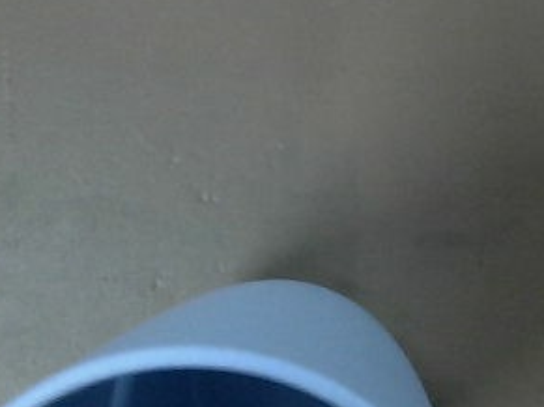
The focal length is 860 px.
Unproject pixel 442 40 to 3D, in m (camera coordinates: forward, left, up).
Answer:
(0.203, -0.040, 0.039)

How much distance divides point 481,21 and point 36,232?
0.396 ft

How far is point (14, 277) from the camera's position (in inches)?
8.94

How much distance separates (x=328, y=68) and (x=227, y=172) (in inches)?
1.40

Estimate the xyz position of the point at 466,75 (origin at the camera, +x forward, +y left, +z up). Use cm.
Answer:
(20.4, -4.6, 3.1)

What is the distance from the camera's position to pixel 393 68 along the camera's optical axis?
206 mm

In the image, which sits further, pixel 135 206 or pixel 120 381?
pixel 135 206

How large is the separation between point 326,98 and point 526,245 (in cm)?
6.1

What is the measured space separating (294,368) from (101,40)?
12.3 centimetres

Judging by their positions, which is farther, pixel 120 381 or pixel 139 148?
pixel 139 148

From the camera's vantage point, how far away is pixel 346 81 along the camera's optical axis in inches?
8.20

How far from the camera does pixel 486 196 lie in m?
0.21

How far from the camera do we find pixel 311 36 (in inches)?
8.21

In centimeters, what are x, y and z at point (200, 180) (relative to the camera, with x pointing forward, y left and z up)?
(21.7, 1.7, 0.6)

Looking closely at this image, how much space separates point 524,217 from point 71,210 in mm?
111

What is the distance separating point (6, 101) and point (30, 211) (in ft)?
0.09

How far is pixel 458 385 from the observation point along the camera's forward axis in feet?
0.70

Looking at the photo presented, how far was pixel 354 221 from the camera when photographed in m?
0.21

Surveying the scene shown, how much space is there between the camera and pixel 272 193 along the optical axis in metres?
0.21

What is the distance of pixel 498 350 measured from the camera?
0.21m
